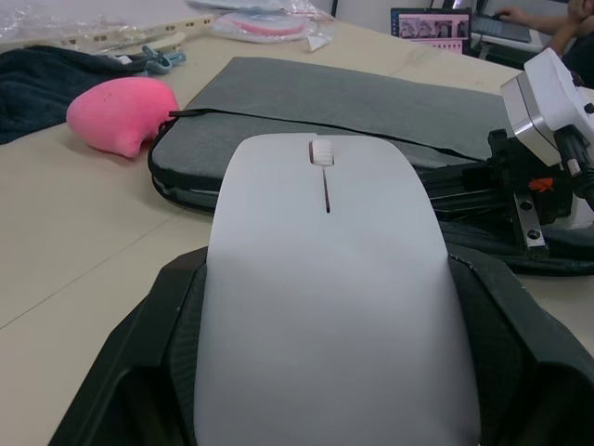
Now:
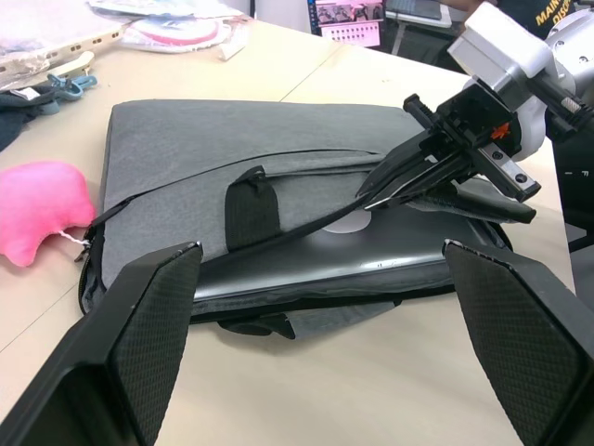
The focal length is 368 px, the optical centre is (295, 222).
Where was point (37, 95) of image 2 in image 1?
[131, 61]
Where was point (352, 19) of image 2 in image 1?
[434, 35]
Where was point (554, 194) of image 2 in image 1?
out of view
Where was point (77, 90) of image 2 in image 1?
[167, 64]
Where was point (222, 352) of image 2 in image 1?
hidden
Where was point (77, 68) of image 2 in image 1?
[169, 45]
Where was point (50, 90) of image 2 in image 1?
[143, 58]
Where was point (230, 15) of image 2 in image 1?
[318, 13]
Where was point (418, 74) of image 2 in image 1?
hidden
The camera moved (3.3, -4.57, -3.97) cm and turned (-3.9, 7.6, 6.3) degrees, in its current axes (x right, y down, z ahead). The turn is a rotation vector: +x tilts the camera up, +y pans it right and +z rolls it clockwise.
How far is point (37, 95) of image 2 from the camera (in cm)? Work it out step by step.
Match in image 1: (131, 61)
Lens distortion: small
Corrected for the turn = (131, 61) rotated by (3.9, -7.6, -6.3) degrees = (41, 40)
Disparity in y = 40 - 95 = -55 px
Pixels from centre = 40 - 222 = -182 px
Depth = (focal length × move down - pixels from centre × move ahead) / disparity = (368 × (-4.57) - (-182) × (-3.97)) / (-55) = (-1681.76 - 722.54) / (-55) = -2404.3 / (-55) = 43.7 cm
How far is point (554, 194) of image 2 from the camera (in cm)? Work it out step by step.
Match in image 1: out of view, so can't triangulate
Depth by eye ≈ 43.7 cm
